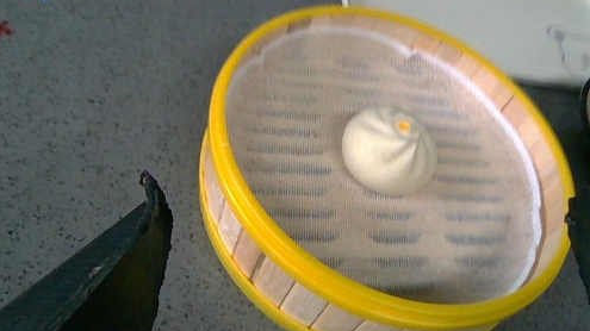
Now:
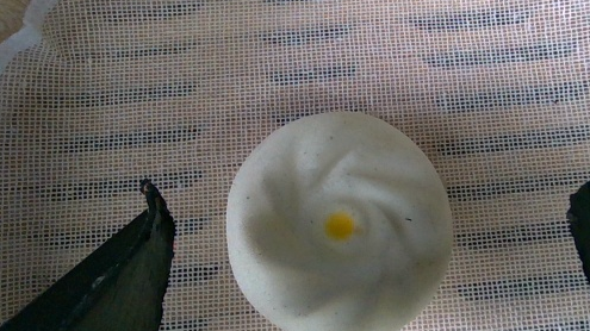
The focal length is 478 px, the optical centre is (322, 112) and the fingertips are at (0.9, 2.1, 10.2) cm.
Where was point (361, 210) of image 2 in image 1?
[410, 123]
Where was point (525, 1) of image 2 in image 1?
[449, 96]
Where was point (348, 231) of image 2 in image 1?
[407, 128]
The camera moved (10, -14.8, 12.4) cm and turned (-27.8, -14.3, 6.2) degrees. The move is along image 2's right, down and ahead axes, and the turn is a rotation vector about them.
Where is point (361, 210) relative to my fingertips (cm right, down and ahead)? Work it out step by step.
In image 1: (410, 123)
Lens distortion: small
Corrected for the turn = (410, 123) rotated by (27.8, 14.3, -6.2) degrees = (552, -158)
Shift in y = -158 - 210 = -368 px
Pixels from centre = -158 - 112 = -270 px
Depth = (focal length * move down - pixels from centre * move ahead) / shift = (478 * (-14.8) - (-270) * 12.4) / (-368) = (-7074.4 - (-3348)) / (-368) = -3726.4 / (-368) = 10.1 cm
Right of the camera = (x - centre x) * depth / focal length = (361 - 322) * 10.1 / 478 = 0.8 cm
Down from the camera = (y - centre y) * depth / focal length = (210 - 112) * 10.1 / 478 = 2.1 cm
Offset = (right, down, depth) - fingertips = (0.8, 2.1, 10.1) - (0.9, 2.1, 10.2) = (-0.1, 0.0, -0.1) cm
Between the fingers? yes
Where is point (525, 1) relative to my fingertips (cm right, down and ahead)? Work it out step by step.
In image 1: (449, 96)
Lens distortion: small
Corrected for the turn = (449, 96) rotated by (27.8, 14.3, -6.2) degrees = (609, -207)
Shift in y = -207 - 1 = -208 px
Pixels from centre = -207 - 112 = -319 px
Depth = (focal length * move down - pixels from centre * move ahead) / shift = (478 * (-14.8) - (-319) * 12.4) / (-208) = (-7074.4 - (-3955.6)) / (-208) = -3118.8 / (-208) = 15.0 cm
Right of the camera = (x - centre x) * depth / focal length = (525 - 322) * 15.0 / 478 = 6.4 cm
Down from the camera = (y - centre y) * depth / focal length = (1 - 112) * 15.0 / 478 = -3.5 cm
Offset = (right, down, depth) - fingertips = (6.4, -3.5, 15.0) - (0.9, 2.1, 10.2) = (5.5, -5.6, 4.8) cm
Between the fingers? no
